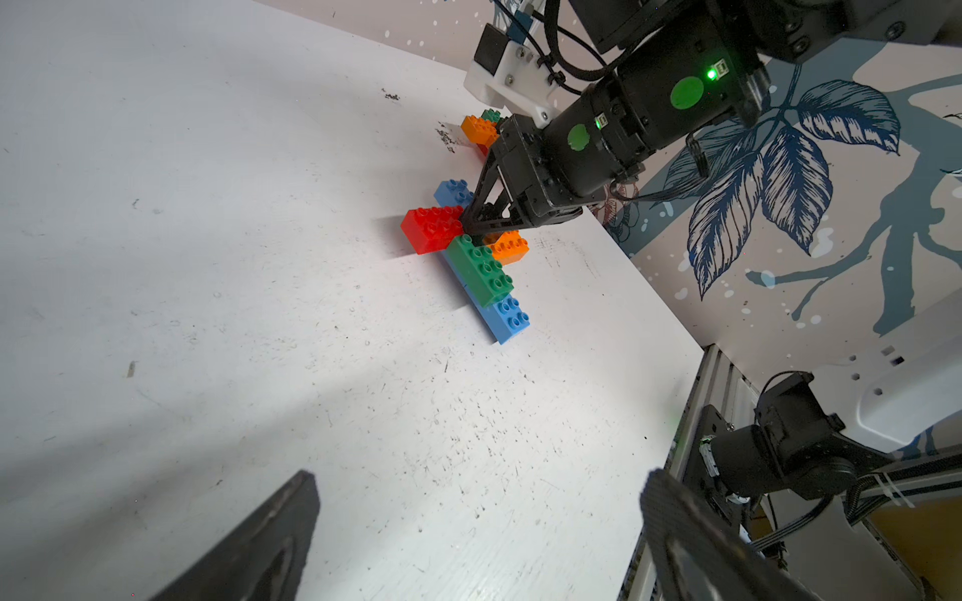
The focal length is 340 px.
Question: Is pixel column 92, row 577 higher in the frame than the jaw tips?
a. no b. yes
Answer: a. no

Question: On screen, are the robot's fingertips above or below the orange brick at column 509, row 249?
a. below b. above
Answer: a. below

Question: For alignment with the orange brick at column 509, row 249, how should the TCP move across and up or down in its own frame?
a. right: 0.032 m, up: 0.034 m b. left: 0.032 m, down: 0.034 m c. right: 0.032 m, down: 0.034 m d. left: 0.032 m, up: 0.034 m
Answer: c. right: 0.032 m, down: 0.034 m

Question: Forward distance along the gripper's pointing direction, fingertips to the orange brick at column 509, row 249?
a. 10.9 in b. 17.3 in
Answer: a. 10.9 in

